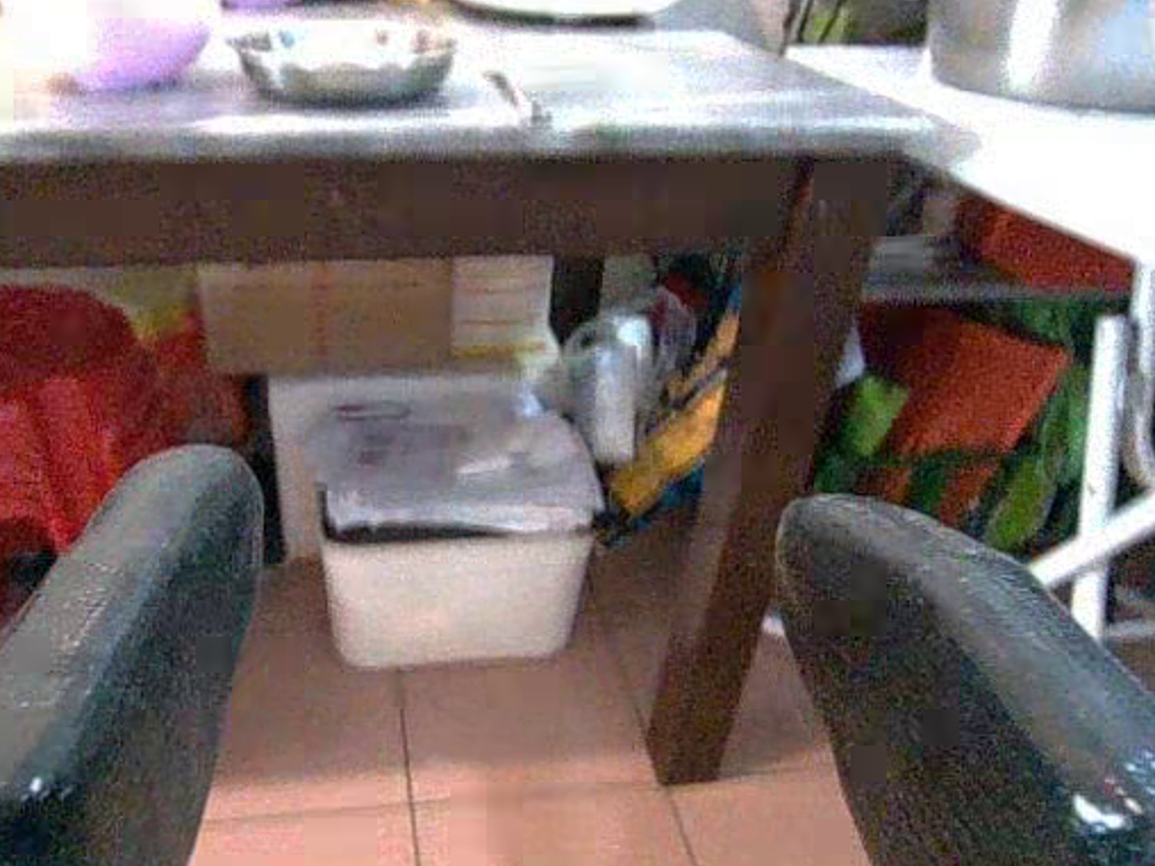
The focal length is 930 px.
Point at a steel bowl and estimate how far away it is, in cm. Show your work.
Position in the image: (305, 73)
Opposite edges: (241, 59), (450, 67)
Span in pixels = √((450 - 241)² + (67 - 59)²) = 209 px
Actual span ≈ 13.5 cm
Depth = focal length · actual span / span in pixels = 930 · 13.5 / 209 = 60.1 cm
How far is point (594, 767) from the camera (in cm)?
105.8
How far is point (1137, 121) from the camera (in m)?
0.65
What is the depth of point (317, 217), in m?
0.61
